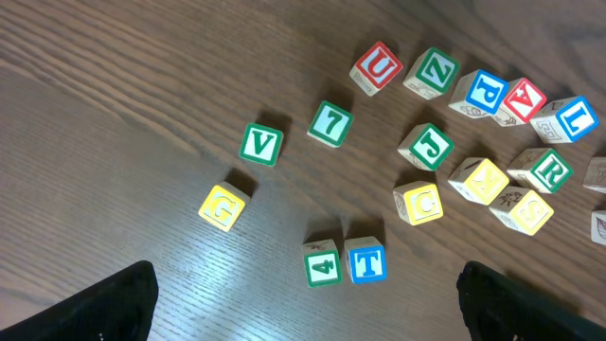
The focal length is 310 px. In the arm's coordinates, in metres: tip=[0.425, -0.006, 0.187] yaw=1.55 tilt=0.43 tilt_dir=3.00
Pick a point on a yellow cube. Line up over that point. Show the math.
Yellow cube: pixel (225, 202)
Going straight down, the gripper lands at: (292, 200)
Offset right in the picture ≈ -0.056 m
Offset up in the picture ≈ 0.002 m
Picture right, in the arm's axes = (cos(yaw), sin(yaw)) = (cos(1.55), sin(1.55)) = (0.021, 1.000)
Picture up, in the arm's axes = (-sin(yaw), cos(yaw)) = (-1.000, 0.021)
Move = offset right · picture right + offset up · picture up = -0.056 · (0.021, 1.000) + 0.002 · (-1.000, 0.021) = (-0.003, -0.056) m
New position = tip + move = (0.425, -0.006) + (-0.003, -0.056) = (0.422, -0.062) m
Length of the move = √((-0.003)² + (-0.056)²) = 0.056 m
Lined up before the move (within 0.02 m)? 0.056 ≥ 0.02, so no
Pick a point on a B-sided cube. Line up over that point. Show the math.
B-sided cube: pixel (426, 147)
Going straight down, the gripper lands at: (292, 200)
Offset right in the picture ≈ 0.113 m
Offset up in the picture ≈ 0.050 m
Picture right, in the arm's axes = (cos(yaw), sin(yaw)) = (cos(1.55), sin(1.55)) = (0.021, 1.000)
Picture up, in the arm's axes = (-sin(yaw), cos(yaw)) = (-1.000, 0.021)
Move = offset right · picture right + offset up · picture up = 0.113 · (0.021, 1.000) + 0.050 · (-1.000, 0.021) = (-0.048, 0.114) m
New position = tip + move = (0.425, -0.006) + (-0.048, 0.114) = (0.377, 0.108) m
Length of the move = √((-0.048)² + 0.114²) = 0.124 m
Lined up before the move (within 0.02 m)? 0.124 ≥ 0.02, so no
